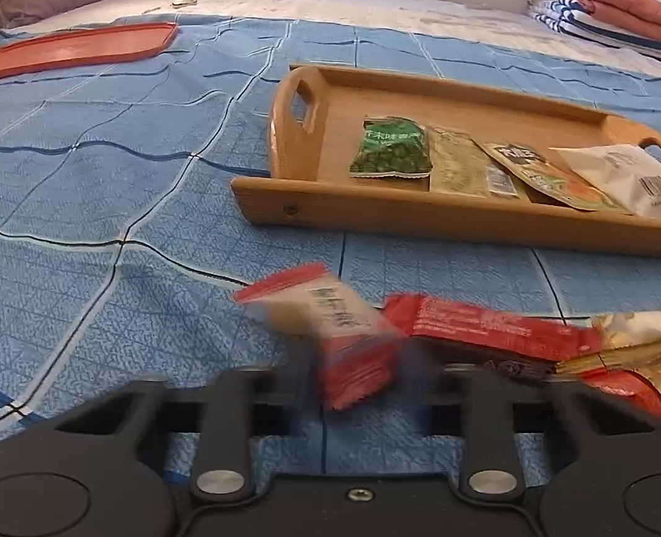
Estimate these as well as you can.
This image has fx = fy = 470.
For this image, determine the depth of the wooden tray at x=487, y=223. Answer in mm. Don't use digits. two hundred forty-six millimetres
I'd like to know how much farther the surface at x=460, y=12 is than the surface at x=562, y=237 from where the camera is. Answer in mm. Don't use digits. nine hundred thirty-five millimetres
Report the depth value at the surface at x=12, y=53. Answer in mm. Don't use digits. six hundred five millimetres
